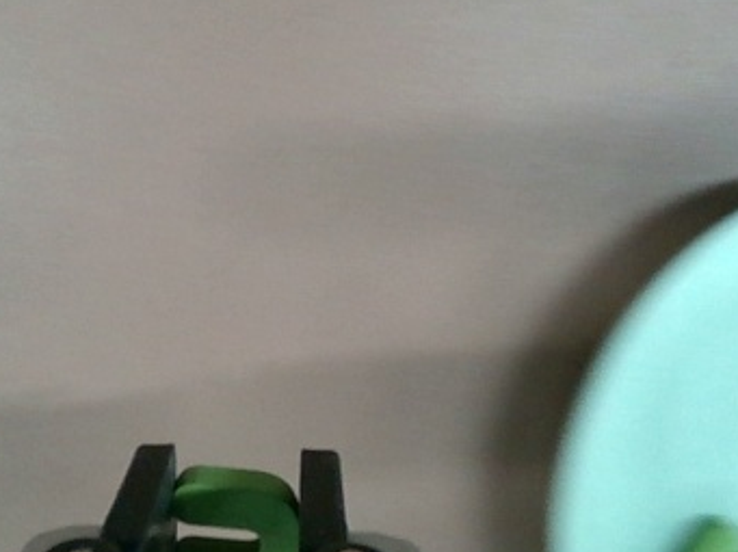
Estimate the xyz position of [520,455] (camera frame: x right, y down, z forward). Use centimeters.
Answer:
(4.4, 5.2, 25.8)

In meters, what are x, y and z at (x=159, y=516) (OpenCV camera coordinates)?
(-0.035, 0.040, 0.141)

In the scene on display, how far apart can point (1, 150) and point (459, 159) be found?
0.421 ft

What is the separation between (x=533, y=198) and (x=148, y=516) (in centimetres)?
15.2

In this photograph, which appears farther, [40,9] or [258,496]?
[40,9]

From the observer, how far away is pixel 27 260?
22.5cm

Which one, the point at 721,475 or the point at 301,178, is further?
the point at 721,475

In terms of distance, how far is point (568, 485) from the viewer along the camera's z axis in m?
0.24

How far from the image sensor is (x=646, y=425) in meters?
0.25

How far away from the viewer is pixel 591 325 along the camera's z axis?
0.839 ft

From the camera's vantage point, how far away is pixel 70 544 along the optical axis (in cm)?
12.1

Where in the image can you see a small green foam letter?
(232, 533)

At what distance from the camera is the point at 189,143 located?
0.23m

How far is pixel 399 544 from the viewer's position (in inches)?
7.85

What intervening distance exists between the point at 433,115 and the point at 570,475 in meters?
0.11

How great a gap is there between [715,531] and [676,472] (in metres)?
0.02

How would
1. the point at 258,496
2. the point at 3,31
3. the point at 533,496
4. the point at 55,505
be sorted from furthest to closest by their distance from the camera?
the point at 533,496, the point at 55,505, the point at 3,31, the point at 258,496

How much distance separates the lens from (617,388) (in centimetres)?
24.2
